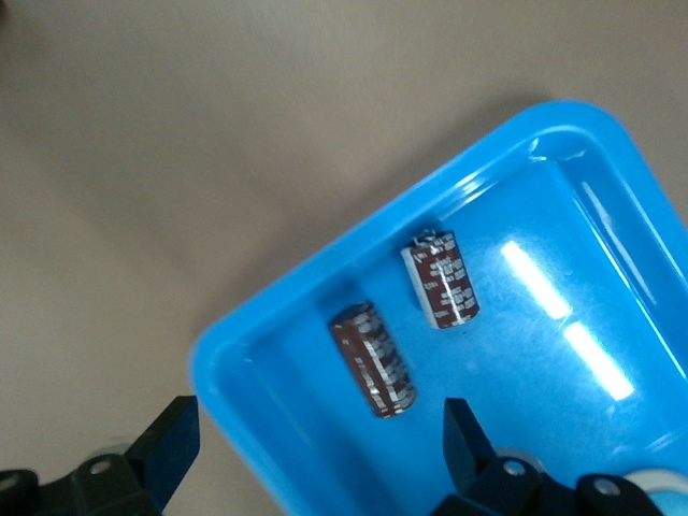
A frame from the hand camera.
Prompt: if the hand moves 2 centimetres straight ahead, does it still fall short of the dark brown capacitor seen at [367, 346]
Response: yes

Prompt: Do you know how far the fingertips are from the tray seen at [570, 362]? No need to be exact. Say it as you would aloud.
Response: sixteen centimetres

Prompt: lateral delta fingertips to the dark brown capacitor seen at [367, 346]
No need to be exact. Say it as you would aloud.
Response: two centimetres to the right

